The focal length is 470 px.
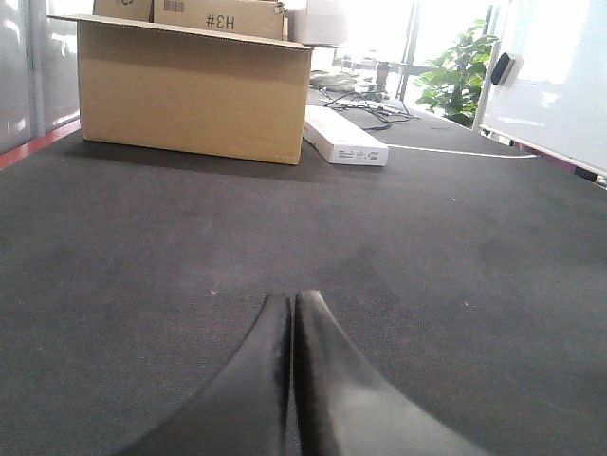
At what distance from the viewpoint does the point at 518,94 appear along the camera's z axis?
1.621 m

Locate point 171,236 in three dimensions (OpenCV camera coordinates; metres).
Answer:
(-0.157, 0.036, 0.594)

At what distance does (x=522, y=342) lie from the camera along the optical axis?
0.461 metres

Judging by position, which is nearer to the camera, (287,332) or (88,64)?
(287,332)

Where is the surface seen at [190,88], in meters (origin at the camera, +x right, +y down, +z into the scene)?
(-0.207, -0.235, 0.930)

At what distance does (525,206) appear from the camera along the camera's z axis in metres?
0.916

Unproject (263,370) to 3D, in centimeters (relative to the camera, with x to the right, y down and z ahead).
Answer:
(-0.5, 2.8, 8.0)

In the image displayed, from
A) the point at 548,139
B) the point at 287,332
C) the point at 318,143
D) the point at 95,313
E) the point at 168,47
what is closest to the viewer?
the point at 287,332

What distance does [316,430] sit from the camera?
0.068 meters

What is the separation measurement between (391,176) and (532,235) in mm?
330

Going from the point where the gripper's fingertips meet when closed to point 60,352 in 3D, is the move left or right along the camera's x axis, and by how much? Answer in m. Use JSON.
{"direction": "left", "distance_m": 0.182}

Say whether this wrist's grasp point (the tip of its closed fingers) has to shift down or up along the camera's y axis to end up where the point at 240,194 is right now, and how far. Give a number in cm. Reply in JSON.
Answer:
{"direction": "up", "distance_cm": 5.2}

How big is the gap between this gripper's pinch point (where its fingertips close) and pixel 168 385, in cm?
26.6

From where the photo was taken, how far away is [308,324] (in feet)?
0.328

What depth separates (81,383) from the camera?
340 mm

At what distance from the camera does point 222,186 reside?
80.7cm

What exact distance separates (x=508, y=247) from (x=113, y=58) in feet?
2.551

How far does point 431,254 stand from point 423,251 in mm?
11

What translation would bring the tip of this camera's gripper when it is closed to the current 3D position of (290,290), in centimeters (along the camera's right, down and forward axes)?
(-0.5, 5.8, 38.0)

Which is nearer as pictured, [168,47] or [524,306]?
[524,306]

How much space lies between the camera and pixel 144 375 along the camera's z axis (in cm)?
35.5

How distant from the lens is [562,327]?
497 millimetres

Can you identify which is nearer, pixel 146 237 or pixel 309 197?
pixel 146 237

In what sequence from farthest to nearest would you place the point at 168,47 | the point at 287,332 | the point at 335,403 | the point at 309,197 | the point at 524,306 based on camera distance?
the point at 168,47, the point at 309,197, the point at 524,306, the point at 287,332, the point at 335,403

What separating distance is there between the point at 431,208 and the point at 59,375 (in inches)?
25.77

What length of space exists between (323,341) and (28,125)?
3.544 ft

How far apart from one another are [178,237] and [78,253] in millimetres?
118
